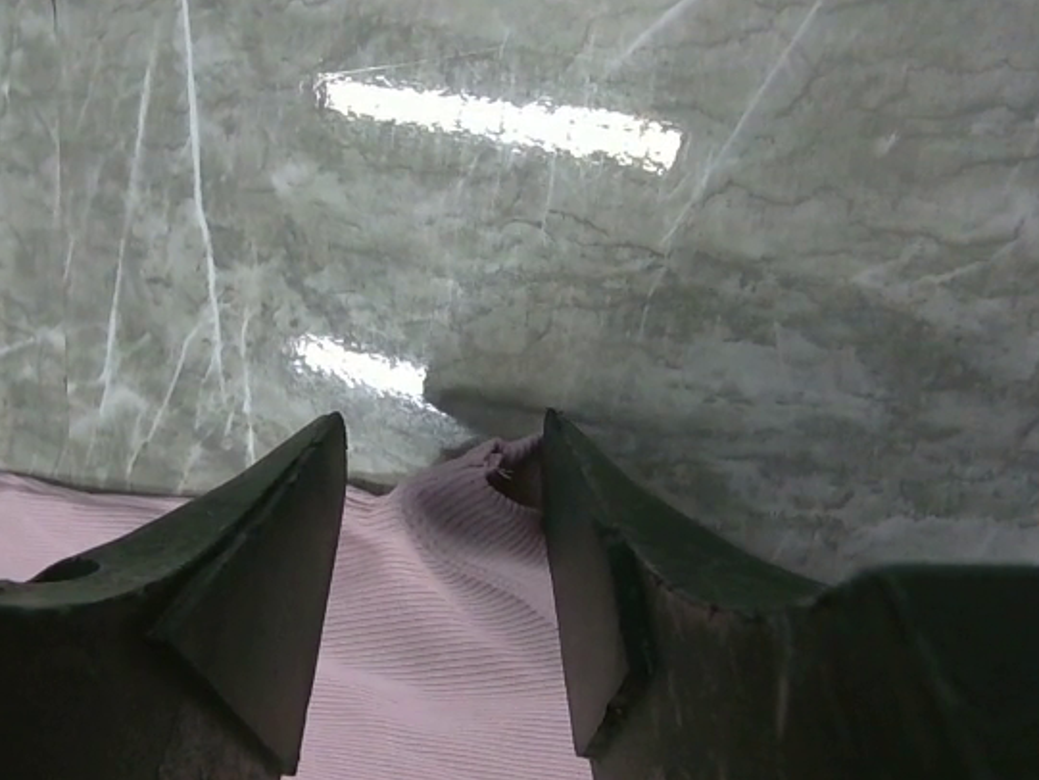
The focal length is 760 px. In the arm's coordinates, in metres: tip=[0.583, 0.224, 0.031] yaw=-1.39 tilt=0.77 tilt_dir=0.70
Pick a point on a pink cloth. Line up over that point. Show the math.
Pink cloth: pixel (438, 692)
Spot straight below the gripper: (467, 414)
Gap right in the picture: about -0.007 m
Gap up in the picture: about -0.069 m
Picture right, in the arm's axes = (cos(yaw), sin(yaw)) = (cos(-1.39), sin(-1.39)) = (0.180, -0.984)
Picture up, in the arm's axes = (-sin(yaw), cos(yaw)) = (0.984, 0.180)
Move = gap right * picture right + gap up * picture up = -0.007 * (0.180, -0.984) + (-0.069) * (0.984, 0.180) = (-0.069, -0.006) m
New position = tip + move = (0.583, 0.224) + (-0.069, -0.006) = (0.514, 0.218) m
Length of the move = sqrt((-0.069)^2 + (-0.006)^2) = 0.069 m
Lined up before moving (within 0.02 m)? 0.069 >= 0.02, so no
